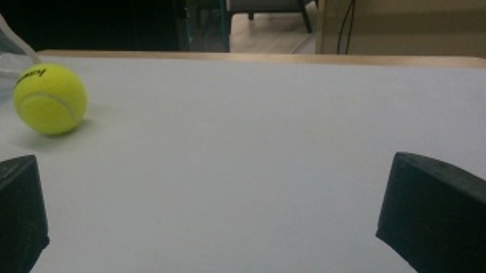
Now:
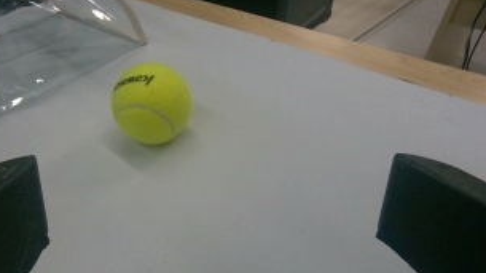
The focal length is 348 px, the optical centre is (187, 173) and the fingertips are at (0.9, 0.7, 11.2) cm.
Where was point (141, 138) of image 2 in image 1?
[43, 125]
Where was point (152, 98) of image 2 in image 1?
[46, 85]
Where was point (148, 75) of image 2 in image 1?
[41, 69]
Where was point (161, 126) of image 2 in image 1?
[59, 110]
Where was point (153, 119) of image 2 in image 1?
[50, 103]
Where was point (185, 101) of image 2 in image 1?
[78, 87]
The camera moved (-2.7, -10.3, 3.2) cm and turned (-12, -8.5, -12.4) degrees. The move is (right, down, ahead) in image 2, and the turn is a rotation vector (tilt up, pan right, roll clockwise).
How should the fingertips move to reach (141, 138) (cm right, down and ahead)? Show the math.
In image 1: (43, 125)
Lens distortion: small
Without the rotation = (43, 125) rotated by (12, 8.5, 12.4) degrees = (115, 27)
Parallax in y = 27 - 138 = -111 px
Pixels from centre = 27 - 173 = -146 px
Depth = (focal length × move down - pixels from centre × move ahead) / parallax = (348 × (-10.3) - (-146) × 3.2) / (-111) = (-3584.4 - (-467.2)) / (-111) = -3117.2 / (-111) = 28.1 cm
Right of the camera = (x - centre x) × depth / focal length = (141 - 187) × 28.1 / 348 = -3.7 cm
Down from the camera = (y - centre y) × depth / focal length = (138 - 173) × 28.1 / 348 = -2.8 cm
Offset = (right, down, depth) - fingertips = (-3.7, -2.8, 28.1) - (0.9, 0.7, 11.2) = (-4.6, -3.5, 16.9) cm
Between the fingers? no
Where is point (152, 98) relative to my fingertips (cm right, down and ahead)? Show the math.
In image 1: (46, 85)
Lens distortion: small
Without the rotation = (46, 85) rotated by (12, 8.5, 12.4) degrees = (124, -16)
Parallax in y = -16 - 98 = -114 px
Pixels from centre = -16 - 173 = -189 px
Depth = (focal length × move down - pixels from centre × move ahead) / parallax = (348 × (-10.3) - (-189) × 3.2) / (-114) = (-3584.4 - (-604.8)) / (-114) = -2979.6 / (-114) = 26.1 cm
Right of the camera = (x - centre x) × depth / focal length = (152 - 187) × 26.1 / 348 = -2.6 cm
Down from the camera = (y - centre y) × depth / focal length = (98 - 173) × 26.1 / 348 = -5.6 cm
Offset = (right, down, depth) - fingertips = (-2.6, -5.6, 26.1) - (0.9, 0.7, 11.2) = (-3.5, -6.3, 14.9) cm
Between the fingers? no
